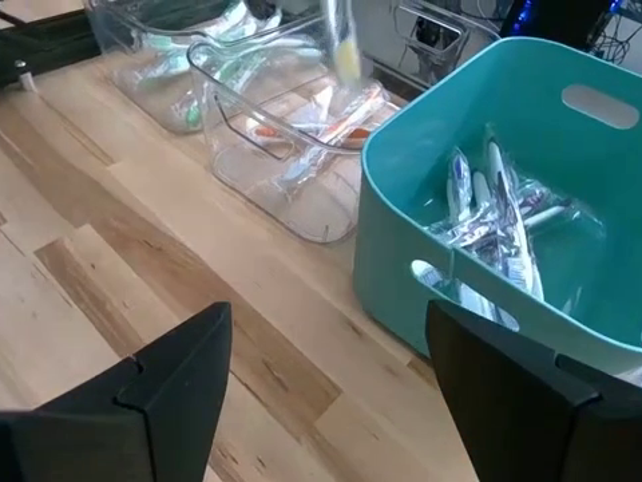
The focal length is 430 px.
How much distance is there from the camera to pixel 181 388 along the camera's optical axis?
0.224 ft

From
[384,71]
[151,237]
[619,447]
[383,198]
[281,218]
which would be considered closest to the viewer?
[619,447]

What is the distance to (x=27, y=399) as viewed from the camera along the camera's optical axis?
241mm

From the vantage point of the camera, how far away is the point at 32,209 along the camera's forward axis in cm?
32.8

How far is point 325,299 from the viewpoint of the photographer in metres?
0.32

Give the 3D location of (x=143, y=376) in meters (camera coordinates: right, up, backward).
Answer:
(-0.027, -0.021, -0.064)

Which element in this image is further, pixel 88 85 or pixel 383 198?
pixel 88 85

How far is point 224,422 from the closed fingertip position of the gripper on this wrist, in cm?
17.8

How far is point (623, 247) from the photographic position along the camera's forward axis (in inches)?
14.55

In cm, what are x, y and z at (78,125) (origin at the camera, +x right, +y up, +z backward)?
(-23.3, 11.1, -40.0)

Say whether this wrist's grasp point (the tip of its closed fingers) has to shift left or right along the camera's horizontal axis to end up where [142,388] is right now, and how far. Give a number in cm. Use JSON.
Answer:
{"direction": "left", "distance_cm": 3.0}

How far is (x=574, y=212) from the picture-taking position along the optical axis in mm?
391

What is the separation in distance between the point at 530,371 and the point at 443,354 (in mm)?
29

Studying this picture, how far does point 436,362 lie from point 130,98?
1.441 feet

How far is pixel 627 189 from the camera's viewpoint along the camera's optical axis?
385 mm

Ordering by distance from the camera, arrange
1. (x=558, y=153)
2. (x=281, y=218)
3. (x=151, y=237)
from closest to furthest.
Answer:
(x=151, y=237)
(x=281, y=218)
(x=558, y=153)

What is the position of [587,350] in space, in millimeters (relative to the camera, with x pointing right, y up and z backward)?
(118, -48, -197)

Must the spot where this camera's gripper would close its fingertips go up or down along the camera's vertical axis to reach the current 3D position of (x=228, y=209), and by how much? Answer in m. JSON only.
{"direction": "up", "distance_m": 0.045}

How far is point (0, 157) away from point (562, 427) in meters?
0.44

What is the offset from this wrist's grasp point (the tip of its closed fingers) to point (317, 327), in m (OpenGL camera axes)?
(-0.007, -0.042, -0.193)

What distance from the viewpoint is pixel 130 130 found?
15.99 inches

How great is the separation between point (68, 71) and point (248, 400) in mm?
412

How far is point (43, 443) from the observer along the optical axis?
0.119ft

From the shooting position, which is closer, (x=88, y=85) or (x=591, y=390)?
(x=591, y=390)

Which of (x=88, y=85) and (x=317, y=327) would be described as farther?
(x=88, y=85)

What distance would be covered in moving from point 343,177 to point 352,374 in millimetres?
189

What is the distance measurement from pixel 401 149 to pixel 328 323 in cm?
13.2
